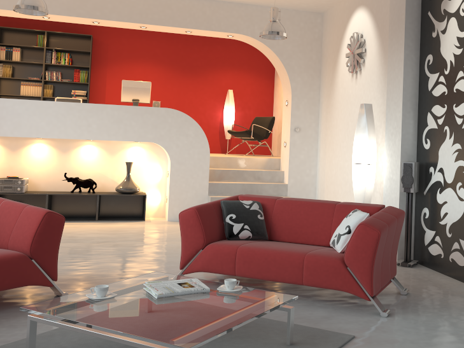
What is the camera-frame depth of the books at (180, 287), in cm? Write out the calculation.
Opposite edges: (146, 291), (207, 286)
Actual size across the line of sight: about 39.4 cm
Size in the image = sqrt((207 - 146)^2 + (291 - 286)^2) = 61 px
Focal length: about 560 px
Distance from the camera = focal length * actual size / size in the image = 560 * 39.4 / 61 = 361.7 cm
